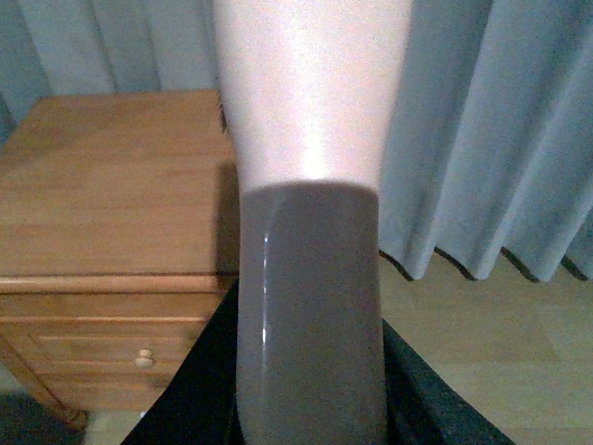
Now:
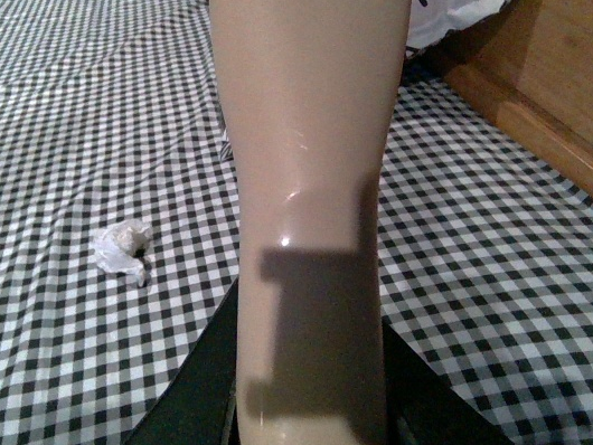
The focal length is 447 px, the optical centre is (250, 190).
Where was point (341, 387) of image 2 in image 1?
on the gripper
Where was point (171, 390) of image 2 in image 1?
on the gripper
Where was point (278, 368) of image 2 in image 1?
moved
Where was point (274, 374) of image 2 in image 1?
moved
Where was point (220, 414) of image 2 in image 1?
on the gripper
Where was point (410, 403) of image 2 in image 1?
on the gripper
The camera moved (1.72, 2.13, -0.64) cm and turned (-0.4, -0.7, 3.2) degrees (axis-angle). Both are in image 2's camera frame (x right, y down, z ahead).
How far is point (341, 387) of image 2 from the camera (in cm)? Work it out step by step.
Same point in image 1: it moves with the camera, so can't triangulate
Estimated depth ≈ 6.5 cm
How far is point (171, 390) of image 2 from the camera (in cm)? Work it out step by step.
Same point in image 1: it moves with the camera, so can't triangulate
Estimated depth ≈ 6.5 cm
